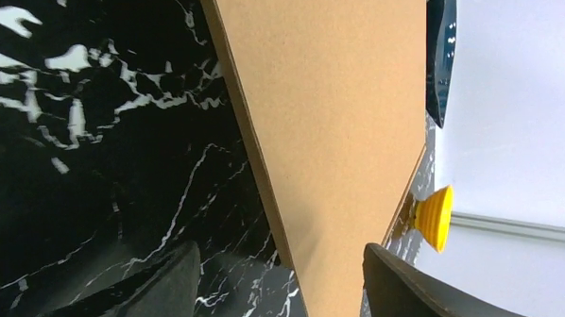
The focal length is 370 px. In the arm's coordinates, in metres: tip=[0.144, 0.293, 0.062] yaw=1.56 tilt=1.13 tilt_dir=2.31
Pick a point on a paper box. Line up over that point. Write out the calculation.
Paper box: at (321, 50)
Where the gripper would land: (279, 251)
Offset right in the picture ≈ 0.018 m
Offset up in the picture ≈ 0.079 m
Picture right, in the arm's axes = (cos(yaw), sin(yaw)) = (cos(1.56), sin(1.56)) = (0.011, 1.000)
Picture up, in the arm's axes = (-sin(yaw), cos(yaw)) = (-1.000, 0.011)
Move = offset right × picture right + offset up × picture up = 0.018 × (0.011, 1.000) + 0.079 × (-1.000, 0.011) = (-0.079, 0.019) m
Target = tip + move = (0.144, 0.293) + (-0.079, 0.019) = (0.065, 0.312) m
Distance to move = √((-0.079)² + 0.019²) = 0.081 m
Lined up already (within 0.02 m)? 0.081 ≥ 0.02, so no
